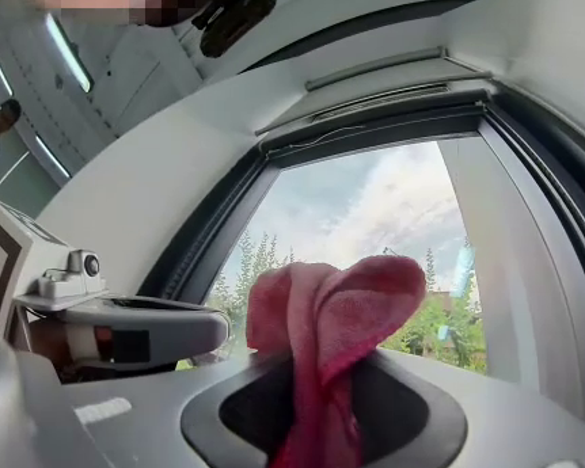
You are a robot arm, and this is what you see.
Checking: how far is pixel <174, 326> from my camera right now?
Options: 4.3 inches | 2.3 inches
4.3 inches
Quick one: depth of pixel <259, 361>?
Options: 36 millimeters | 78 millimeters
78 millimeters
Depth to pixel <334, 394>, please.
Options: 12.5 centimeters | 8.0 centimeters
8.0 centimeters
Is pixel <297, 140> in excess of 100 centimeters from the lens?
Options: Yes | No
No
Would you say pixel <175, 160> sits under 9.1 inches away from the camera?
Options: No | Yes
No
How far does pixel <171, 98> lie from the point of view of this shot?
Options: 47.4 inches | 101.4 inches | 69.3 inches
69.3 inches
